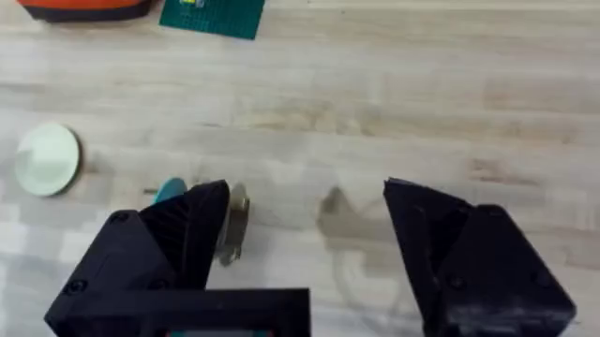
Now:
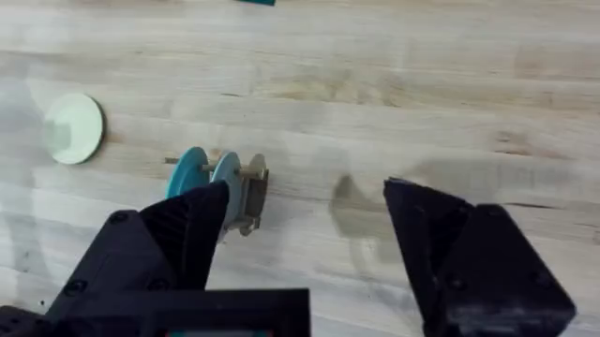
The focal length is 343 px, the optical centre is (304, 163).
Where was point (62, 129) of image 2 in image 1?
[36, 159]
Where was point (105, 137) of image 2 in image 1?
[81, 167]
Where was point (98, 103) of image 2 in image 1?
[75, 133]
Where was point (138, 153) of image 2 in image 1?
[115, 183]
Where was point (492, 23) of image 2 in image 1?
[461, 58]
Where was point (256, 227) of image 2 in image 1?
[237, 257]
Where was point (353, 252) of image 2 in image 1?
[336, 281]
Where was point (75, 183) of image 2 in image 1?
[47, 216]
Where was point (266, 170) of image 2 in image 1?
[247, 200]
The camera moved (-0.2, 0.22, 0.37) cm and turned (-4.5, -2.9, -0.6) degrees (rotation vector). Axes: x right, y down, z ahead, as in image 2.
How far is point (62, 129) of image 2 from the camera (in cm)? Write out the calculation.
Same point in image 1: (36, 159)
Lens distortion: small
With the camera's turn undone = (36, 159) rotated by (4.5, 2.9, 0.6) degrees = (62, 130)
Shift in y = 130 - 129 = 1 px, too small to triangulate
Depth ≈ 56.3 cm
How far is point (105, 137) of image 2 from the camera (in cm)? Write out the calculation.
Same point in image 1: (81, 167)
Lens distortion: small
With the camera's turn undone = (81, 167) rotated by (4.5, 2.9, 0.6) degrees = (105, 138)
Shift in y = 138 - 137 = 1 px, too small to triangulate
Depth ≈ 54.2 cm
